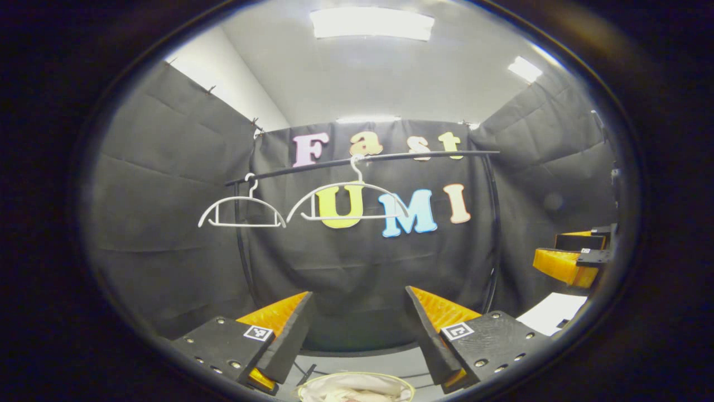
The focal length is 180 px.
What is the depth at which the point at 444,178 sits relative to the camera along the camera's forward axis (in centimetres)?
111.2

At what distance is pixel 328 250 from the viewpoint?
1016mm

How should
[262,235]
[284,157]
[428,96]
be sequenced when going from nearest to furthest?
[262,235], [284,157], [428,96]

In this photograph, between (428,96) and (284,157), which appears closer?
(284,157)

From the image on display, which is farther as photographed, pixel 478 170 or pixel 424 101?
pixel 424 101

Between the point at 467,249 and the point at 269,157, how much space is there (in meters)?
1.63

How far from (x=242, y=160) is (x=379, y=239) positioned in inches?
47.07

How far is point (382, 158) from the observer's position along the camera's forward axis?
1.724 feet

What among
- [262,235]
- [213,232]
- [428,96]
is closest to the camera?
[213,232]

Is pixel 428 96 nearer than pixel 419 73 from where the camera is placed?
No

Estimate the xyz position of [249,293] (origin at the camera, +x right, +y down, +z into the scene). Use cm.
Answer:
(-69.3, 67.1, 87.0)

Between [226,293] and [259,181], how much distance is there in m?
0.89

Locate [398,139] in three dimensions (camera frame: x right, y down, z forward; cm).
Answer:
(33.4, -55.0, 126.9)

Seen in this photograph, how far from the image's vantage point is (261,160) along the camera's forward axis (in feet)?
4.09

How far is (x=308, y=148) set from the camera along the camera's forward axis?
1.29 m

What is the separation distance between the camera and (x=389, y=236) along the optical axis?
3.381ft

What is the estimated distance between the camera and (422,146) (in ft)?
3.99

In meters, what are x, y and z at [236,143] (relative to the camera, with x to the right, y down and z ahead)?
(-0.921, -0.521, 1.093)

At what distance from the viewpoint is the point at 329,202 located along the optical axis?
1.11 m

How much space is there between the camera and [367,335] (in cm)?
87.0

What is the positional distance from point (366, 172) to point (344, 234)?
49.6cm

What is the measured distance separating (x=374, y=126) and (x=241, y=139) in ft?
3.60

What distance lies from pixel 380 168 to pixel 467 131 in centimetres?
89.2
